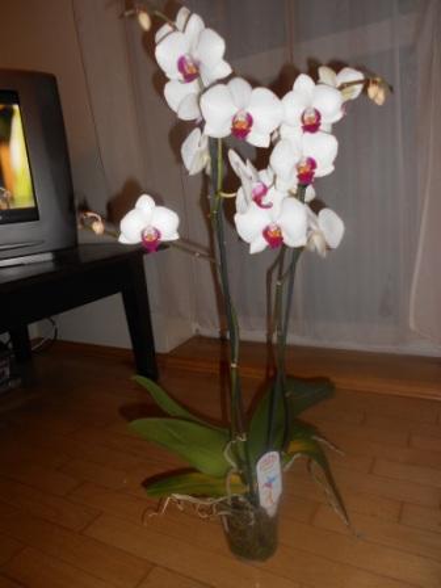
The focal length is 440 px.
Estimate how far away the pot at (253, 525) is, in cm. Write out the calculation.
Endpoints: (249, 502), (249, 560)
Physical size ≈ 10.6 cm
Apparent size = 560 - 502 = 58 px
Depth = focal length * physical size / apparent size = 440 * 10.6 / 58 = 80.4 cm
